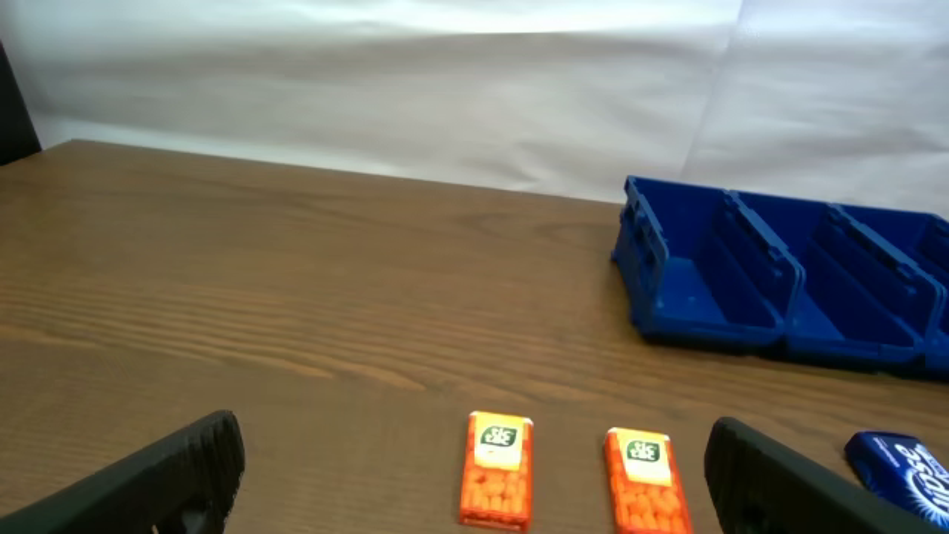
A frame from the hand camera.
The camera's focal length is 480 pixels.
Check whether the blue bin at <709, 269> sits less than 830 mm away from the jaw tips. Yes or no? Yes
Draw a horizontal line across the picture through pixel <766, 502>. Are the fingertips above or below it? The fingertips appear above pixel <766, 502> in the picture.
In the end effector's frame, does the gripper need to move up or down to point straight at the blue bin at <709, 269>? You'd move down.
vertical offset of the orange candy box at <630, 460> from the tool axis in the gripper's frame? It's 146 mm down in the gripper's frame.
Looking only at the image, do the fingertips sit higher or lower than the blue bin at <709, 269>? In the image, the fingertips appear lower than the blue bin at <709, 269>.
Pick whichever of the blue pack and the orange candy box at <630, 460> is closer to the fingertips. Pretty sure it's the orange candy box.
